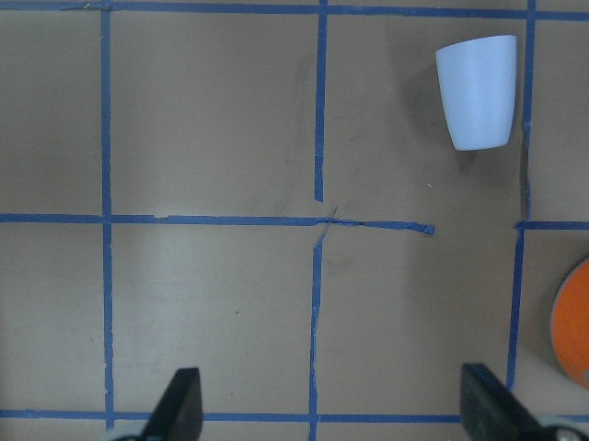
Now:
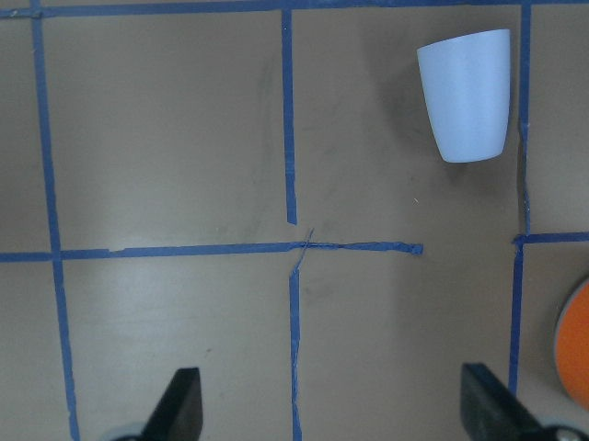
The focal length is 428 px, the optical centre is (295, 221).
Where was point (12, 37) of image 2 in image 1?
[85, 25]
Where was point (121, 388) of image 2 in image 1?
[155, 344]
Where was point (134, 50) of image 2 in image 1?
[190, 41]
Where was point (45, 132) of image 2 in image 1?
[106, 109]
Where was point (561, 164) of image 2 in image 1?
[560, 160]
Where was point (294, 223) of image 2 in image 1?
[321, 201]
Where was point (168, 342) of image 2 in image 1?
[201, 303]
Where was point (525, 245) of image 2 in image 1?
[525, 231]
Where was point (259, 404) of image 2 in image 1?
[279, 366]
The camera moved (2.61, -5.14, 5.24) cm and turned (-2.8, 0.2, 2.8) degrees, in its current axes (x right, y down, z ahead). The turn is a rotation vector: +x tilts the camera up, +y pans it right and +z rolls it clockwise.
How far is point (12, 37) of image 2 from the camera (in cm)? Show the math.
Same point in image 1: (85, 25)
Lens distortion: small
With the camera's turn undone = (85, 25) rotated by (2.8, -0.2, -2.8) degrees = (68, 10)
Shift in x = 68 - 12 = 56 px
Pixels from centre = 68 - 295 = -227 px
Depth = (focal length × move right - pixels from centre × move ahead) / shift = (428 × 2.61 - (-227) × 5.24) / 56 = (1117.08 - (-1189.48)) / 56 = 2306.56 / 56 = 41.2 cm
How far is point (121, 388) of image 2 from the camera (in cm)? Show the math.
Same point in image 1: (155, 344)
Lens distortion: small
With the camera's turn undone = (155, 344) rotated by (2.8, -0.2, -2.8) degrees = (161, 328)
Shift in y = 328 - 388 = -60 px
Pixels from centre = 328 - 221 = 107 px
Depth = (focal length × move down - pixels from centre × move ahead) / shift = (428 × (-5.14) - 107 × 5.24) / (-60) = (-2199.92 - 560.68) / (-60) = -2760.6 / (-60) = 46.0 cm
